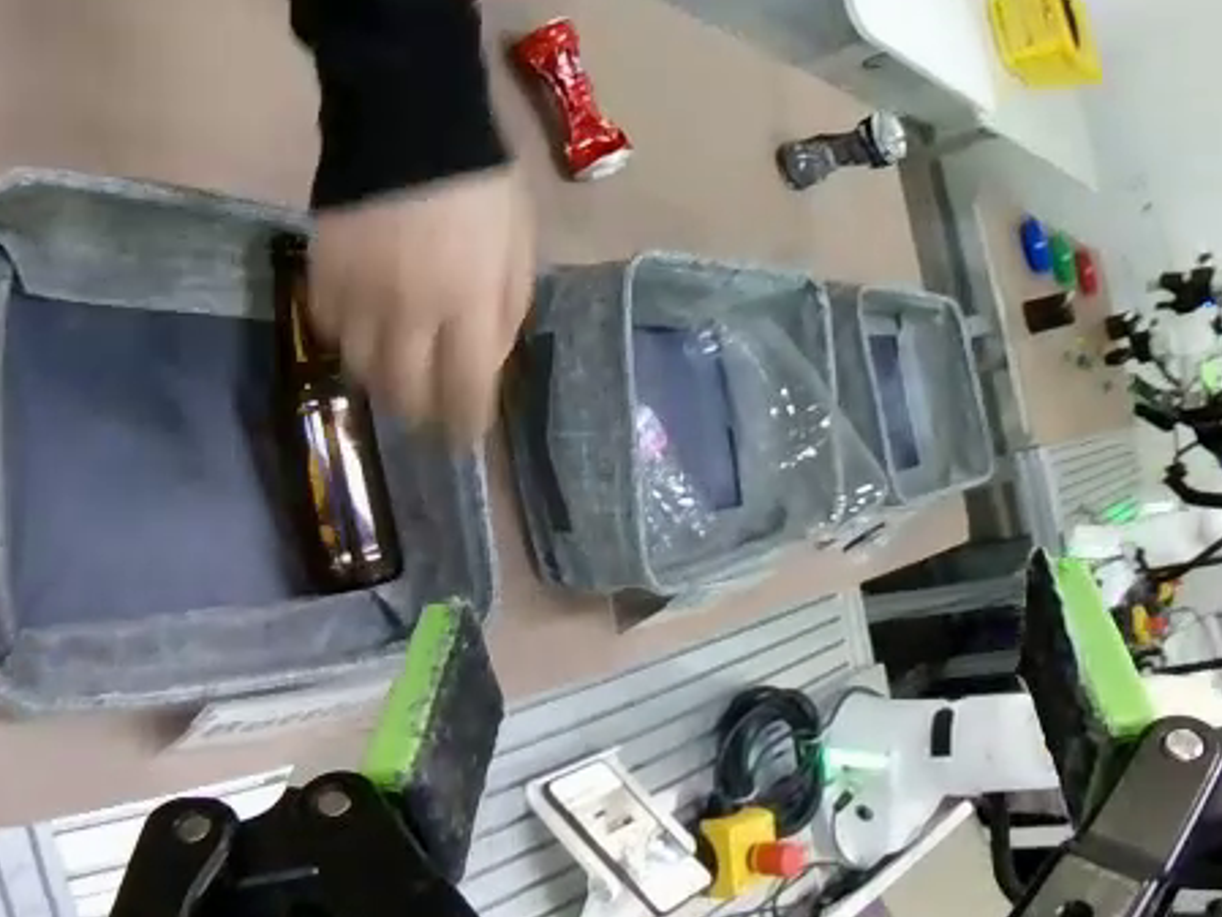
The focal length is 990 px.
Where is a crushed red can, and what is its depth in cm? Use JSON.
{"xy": [591, 145], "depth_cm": 74.1}
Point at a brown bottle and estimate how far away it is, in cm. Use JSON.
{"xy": [333, 463], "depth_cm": 48.8}
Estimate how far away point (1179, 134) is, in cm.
329.0
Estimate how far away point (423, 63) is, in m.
0.373
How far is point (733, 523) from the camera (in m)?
0.808
